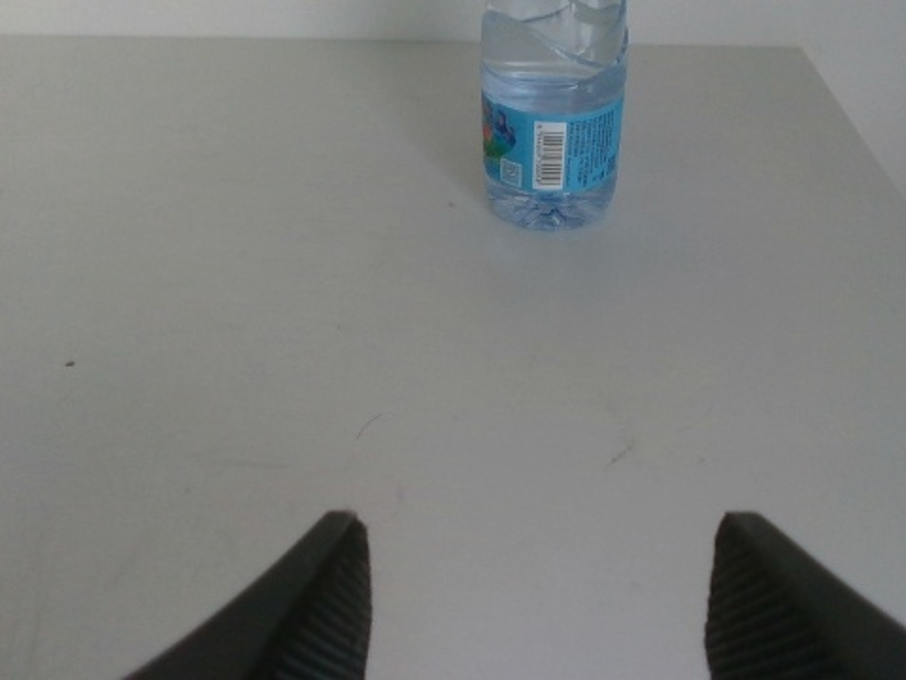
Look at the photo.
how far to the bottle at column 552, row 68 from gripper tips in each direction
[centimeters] Right by 1.4 cm, then up by 5.2 cm, then forward by 28.1 cm
